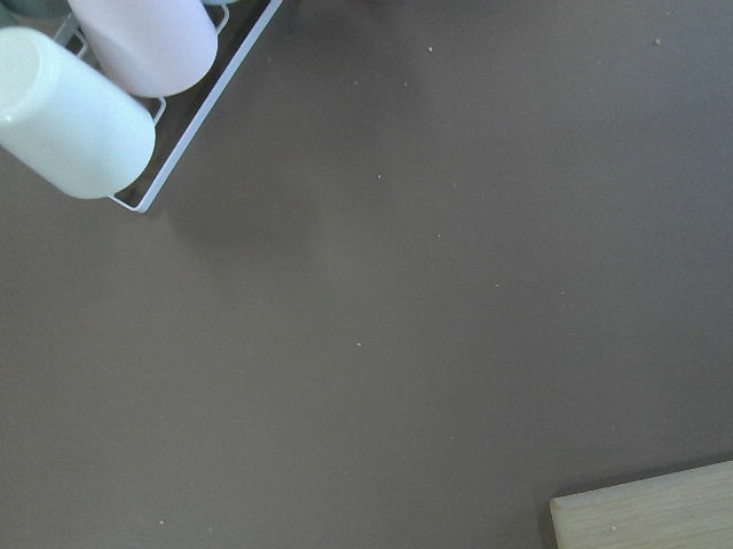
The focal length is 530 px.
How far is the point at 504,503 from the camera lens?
0.410 m

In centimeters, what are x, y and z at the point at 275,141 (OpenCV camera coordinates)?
(-7.2, -10.7, 41.9)

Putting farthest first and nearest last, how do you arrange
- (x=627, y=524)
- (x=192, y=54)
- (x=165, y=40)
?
(x=627, y=524), (x=192, y=54), (x=165, y=40)

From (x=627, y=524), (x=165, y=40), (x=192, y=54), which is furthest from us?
(x=627, y=524)

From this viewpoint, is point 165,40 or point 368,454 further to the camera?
point 368,454

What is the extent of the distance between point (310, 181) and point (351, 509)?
25.7 cm

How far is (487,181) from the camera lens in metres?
0.418

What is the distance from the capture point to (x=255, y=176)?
0.418 meters

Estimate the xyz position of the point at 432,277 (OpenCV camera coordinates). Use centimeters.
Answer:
(5.1, 0.0, 41.5)

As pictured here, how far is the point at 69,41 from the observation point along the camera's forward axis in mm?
416

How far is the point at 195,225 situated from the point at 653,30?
39.4 cm

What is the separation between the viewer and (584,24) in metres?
0.421

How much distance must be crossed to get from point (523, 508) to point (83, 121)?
39.7 centimetres

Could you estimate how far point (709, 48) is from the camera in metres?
0.420

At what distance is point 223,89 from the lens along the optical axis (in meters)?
0.421

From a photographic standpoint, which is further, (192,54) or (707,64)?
(707,64)

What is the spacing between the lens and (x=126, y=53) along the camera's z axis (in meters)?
0.300

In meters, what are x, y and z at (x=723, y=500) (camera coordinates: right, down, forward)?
(0.268, 0.168, 0.397)

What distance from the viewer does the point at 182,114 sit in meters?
0.417

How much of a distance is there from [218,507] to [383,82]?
35.5cm

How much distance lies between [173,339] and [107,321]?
5.4 centimetres

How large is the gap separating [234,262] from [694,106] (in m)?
0.382

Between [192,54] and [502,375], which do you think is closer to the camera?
[192,54]
